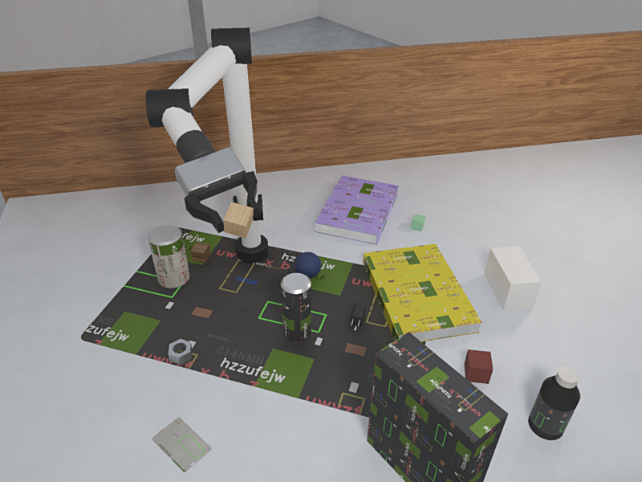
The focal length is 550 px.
The nut at pixel <179, 347> from the book at pixel <420, 293>, distance? Reply in plain English. -> ~47.6 centimeters
Looking at this photo, is the spot at pixel <339, 440> or the box at pixel <512, 278> farther from where the picture was taken? Reply in plain English. -> The box at pixel <512, 278>.
am i right that the book at pixel <420, 293> is further from camera than the block at pixel <478, 366> -> Yes
What's the camera depth reading for the spot at pixel <453, 303>? Reply in plain English. -> Estimated at 108.0 centimeters.
Roughly how much farther back than the nut at pixel <179, 347> is the spot at pixel <432, 210>? Reply in plain English. -> That's about 36.5 centimeters.
Is the distance from the camera to the spot at pixel <334, 191> smaller than the distance from the camera to the spot at pixel <374, 262>? -> No
